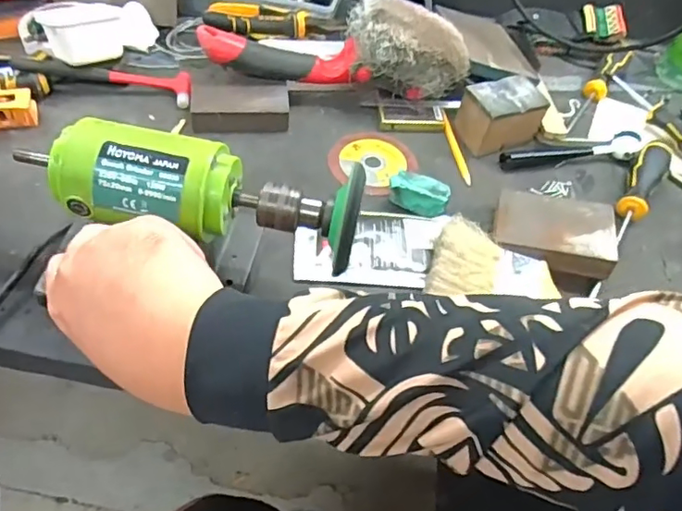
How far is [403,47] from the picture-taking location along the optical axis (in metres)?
0.550

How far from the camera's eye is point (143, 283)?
28.0 cm

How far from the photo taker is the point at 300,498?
3.482 ft

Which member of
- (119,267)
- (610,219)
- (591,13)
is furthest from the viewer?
(591,13)

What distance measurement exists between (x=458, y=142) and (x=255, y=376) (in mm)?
432

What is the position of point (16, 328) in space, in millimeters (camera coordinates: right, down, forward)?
(-252, 57, 421)

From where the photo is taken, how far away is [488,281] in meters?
0.462

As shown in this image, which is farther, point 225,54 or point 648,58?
point 648,58

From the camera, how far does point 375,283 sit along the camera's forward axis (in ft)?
1.560

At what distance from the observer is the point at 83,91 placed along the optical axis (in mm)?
592

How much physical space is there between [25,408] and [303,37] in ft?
3.020

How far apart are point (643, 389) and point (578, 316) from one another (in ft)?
0.114

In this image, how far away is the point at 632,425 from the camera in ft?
0.656

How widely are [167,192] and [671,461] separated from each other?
0.306 metres

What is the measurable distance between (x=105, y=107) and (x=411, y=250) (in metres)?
0.359

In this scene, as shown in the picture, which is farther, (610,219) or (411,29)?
(411,29)

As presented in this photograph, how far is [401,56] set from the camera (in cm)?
55.5

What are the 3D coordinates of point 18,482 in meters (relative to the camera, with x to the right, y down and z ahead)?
(-0.603, 0.425, 1.009)

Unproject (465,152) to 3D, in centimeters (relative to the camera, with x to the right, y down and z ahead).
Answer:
(13.1, -11.0, 60.0)

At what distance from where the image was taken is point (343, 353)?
237 mm

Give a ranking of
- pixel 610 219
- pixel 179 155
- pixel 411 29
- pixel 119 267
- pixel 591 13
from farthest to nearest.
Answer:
pixel 591 13, pixel 411 29, pixel 610 219, pixel 179 155, pixel 119 267

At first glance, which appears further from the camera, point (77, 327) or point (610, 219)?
point (610, 219)

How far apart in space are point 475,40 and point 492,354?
520mm
